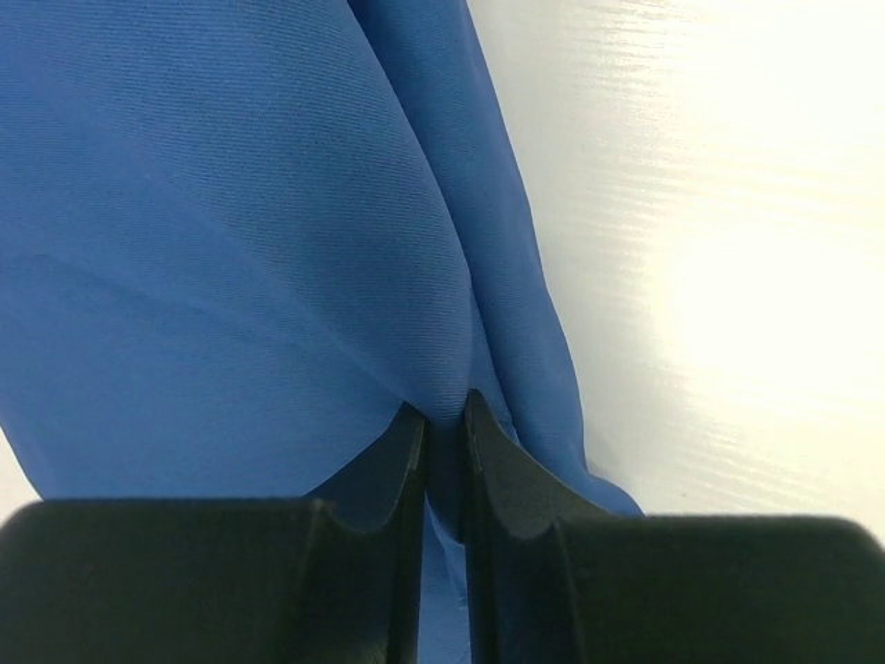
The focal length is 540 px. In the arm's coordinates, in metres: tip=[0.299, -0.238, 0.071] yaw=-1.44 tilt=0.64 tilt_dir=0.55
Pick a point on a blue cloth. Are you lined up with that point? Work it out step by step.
Blue cloth: pixel (250, 208)
Spot straight below the gripper: (447, 410)
Offset right in the image ≈ -0.041 m
Offset up in the image ≈ 0.054 m
Image right, in the arm's axes = (cos(yaw), sin(yaw)) = (cos(-1.44), sin(-1.44)) = (0.130, -0.991)
Image up, in the arm's axes = (-sin(yaw), cos(yaw)) = (0.991, 0.130)
Move = offset right × image right + offset up × image up = -0.041 × (0.130, -0.991) + 0.054 × (0.991, 0.130) = (0.048, 0.048) m
Target = tip + move = (0.299, -0.238) + (0.048, 0.048) = (0.347, -0.190) m
Distance to move = √(0.048² + 0.048²) = 0.068 m
Lined up (within 0.02 m)? 0.068 ≥ 0.02, so no
